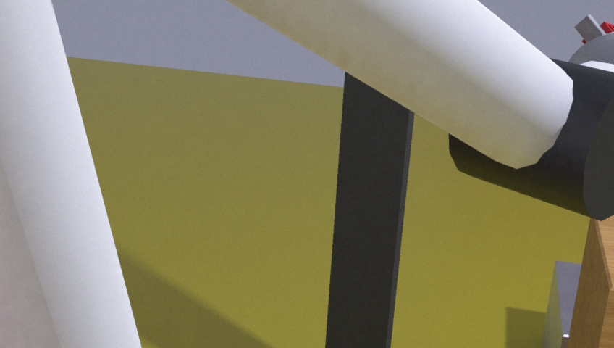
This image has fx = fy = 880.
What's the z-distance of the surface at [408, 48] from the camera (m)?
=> roughly 0.345 m
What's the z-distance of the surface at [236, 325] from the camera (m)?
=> roughly 2.366 m
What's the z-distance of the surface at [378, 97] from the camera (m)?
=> roughly 1.635 m
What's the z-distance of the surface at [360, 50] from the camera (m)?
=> roughly 0.339 m
